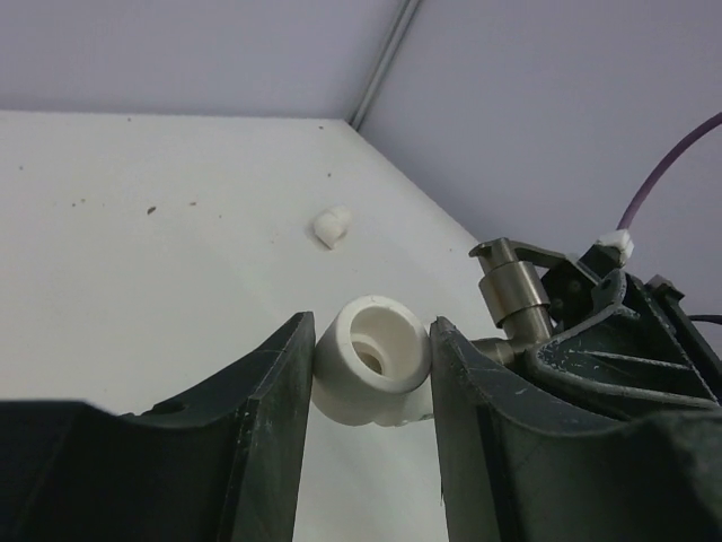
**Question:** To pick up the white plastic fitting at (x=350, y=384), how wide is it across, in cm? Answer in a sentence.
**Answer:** The breadth of the white plastic fitting at (x=350, y=384) is about 3.5 cm.

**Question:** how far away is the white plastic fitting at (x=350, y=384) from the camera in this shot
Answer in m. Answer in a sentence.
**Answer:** The distance from the camera to the white plastic fitting at (x=350, y=384) is 0.126 m.

